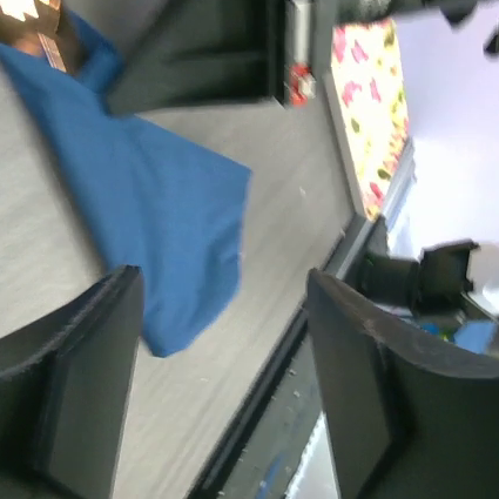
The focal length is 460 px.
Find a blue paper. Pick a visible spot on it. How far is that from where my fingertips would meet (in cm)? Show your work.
Where the fingertips would meet: at (223, 276), depth ≈ 14.9 cm
Blue paper: at (160, 200), depth ≈ 25.5 cm
Ahead = object depth - fingertip depth = 25.5 - 14.9 = 10.6 cm
Right of the fingertips ≈ -3.7 cm
Down from the fingertips ≈ -2.9 cm
Distance = √(ahead² + right² + down²) = √(10.6² + (-3.7)² + (-2.9)²) = 11.6 cm
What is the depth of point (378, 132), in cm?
59.5
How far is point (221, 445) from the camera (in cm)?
34.7
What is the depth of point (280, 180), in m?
0.389
